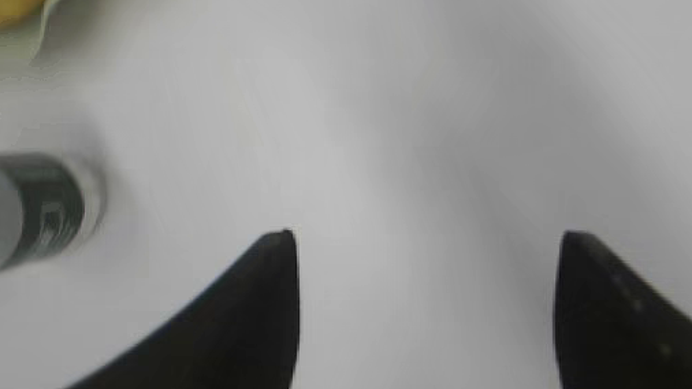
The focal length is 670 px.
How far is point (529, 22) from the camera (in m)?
0.375
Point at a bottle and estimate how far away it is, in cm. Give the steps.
Location: (38, 203)
Endpoints: (38, 154), (38, 258)
Size in the image = 258 − 154 = 104 px
Physical size ≈ 5.1 cm
Distance = focal length × physical size ÷ size in the image = 670 × 5.1 ÷ 104 = 32.9 cm
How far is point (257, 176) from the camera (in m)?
0.373
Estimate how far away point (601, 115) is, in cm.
37.0
